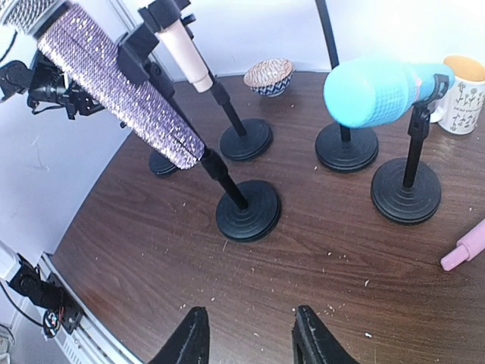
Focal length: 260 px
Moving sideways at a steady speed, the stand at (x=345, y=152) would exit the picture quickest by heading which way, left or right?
right
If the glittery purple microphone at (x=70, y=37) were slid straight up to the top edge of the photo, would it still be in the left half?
yes
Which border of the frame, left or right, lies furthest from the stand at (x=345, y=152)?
left
